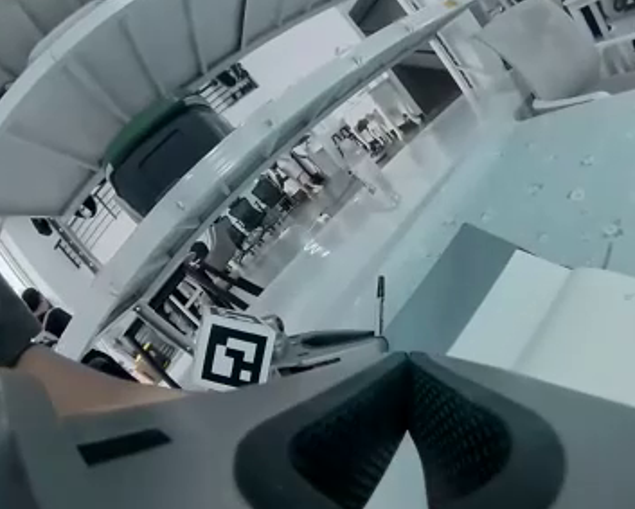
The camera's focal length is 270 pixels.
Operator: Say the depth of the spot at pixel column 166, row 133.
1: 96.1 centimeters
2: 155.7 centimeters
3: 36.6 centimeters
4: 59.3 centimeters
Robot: 4
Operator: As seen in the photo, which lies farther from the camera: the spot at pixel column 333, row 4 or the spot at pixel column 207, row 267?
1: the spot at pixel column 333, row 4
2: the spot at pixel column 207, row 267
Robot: 2
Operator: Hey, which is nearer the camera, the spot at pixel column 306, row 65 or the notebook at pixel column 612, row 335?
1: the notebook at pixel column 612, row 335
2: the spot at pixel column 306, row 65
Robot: 1
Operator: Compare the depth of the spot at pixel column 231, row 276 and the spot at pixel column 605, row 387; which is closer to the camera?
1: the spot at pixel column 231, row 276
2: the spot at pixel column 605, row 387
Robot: 2
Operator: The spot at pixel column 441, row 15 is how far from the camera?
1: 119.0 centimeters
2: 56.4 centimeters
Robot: 2
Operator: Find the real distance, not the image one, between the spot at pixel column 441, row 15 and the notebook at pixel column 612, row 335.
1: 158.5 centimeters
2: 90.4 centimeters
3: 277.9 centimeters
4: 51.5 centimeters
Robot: 2
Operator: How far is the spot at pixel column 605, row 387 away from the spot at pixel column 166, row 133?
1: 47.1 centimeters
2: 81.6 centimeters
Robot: 2
